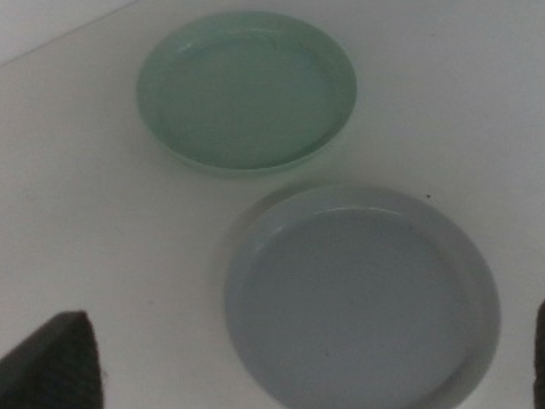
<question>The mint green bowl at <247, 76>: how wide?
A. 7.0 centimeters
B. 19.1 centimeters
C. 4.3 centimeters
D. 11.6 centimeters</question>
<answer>B</answer>
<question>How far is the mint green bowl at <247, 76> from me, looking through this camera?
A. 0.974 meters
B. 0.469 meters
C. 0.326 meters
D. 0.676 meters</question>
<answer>D</answer>
